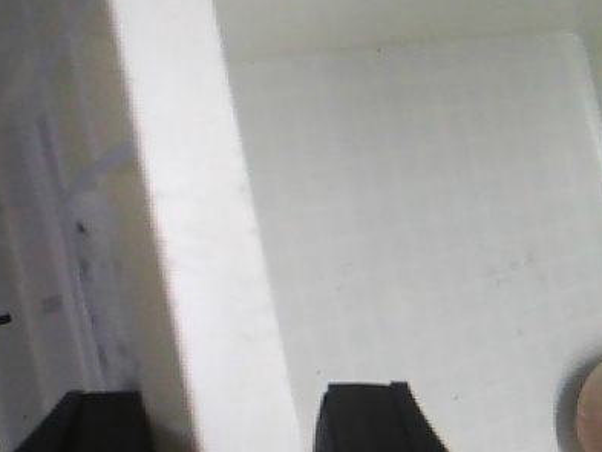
**Can you tell how far point (183, 250) is from the camera? No need to be exact.**
approximately 4 in

**Along the viewing direction, how far away is point (256, 337)? No need to be exact.**
approximately 4 in

**Can you tell me whether point (296, 74) or point (221, 324) is closer to the camera?**
point (221, 324)

**Report the depth value at point (510, 31). No need to be exact.**
approximately 17 in

**How far from the camera would you say point (547, 446) is? No need to be exact.**
approximately 16 in

